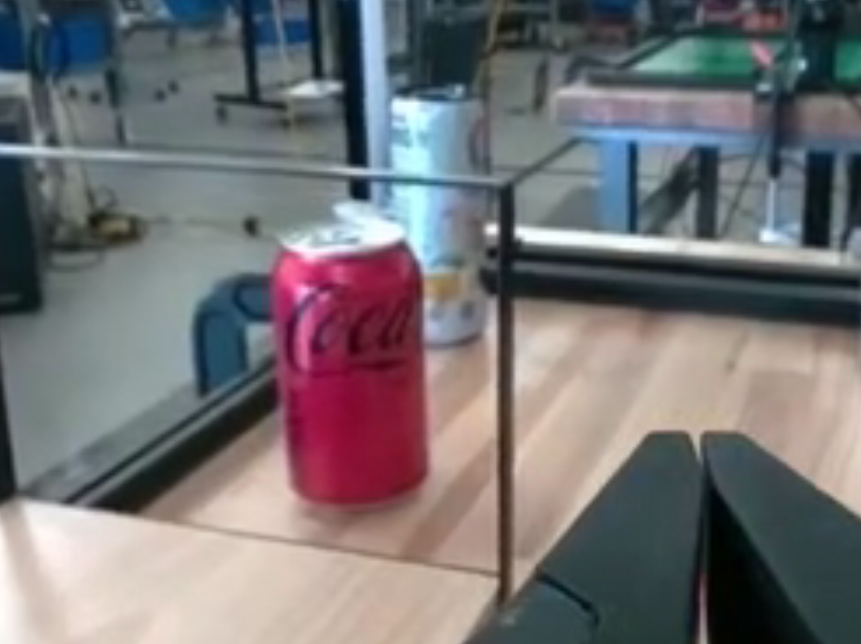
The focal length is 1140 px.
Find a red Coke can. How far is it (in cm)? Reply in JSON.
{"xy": [348, 274], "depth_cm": 48.0}
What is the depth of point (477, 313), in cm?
72.8
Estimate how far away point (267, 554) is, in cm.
39.3
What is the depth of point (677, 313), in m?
0.782
